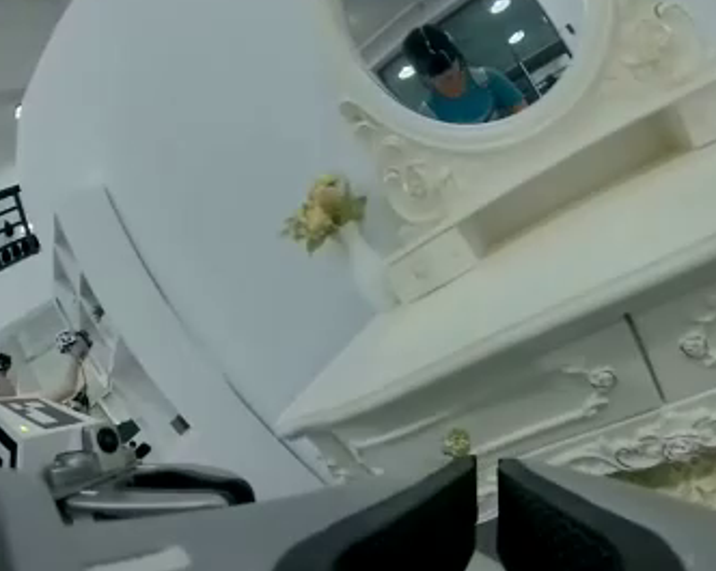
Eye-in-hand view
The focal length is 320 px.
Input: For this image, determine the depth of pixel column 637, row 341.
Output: 191 mm
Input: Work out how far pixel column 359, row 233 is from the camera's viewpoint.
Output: 712 mm
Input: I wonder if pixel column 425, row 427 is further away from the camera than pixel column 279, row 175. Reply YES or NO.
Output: NO
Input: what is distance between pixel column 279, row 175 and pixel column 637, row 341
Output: 811 mm
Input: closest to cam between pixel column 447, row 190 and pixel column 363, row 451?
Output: pixel column 363, row 451
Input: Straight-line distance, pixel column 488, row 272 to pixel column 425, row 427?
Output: 226 mm
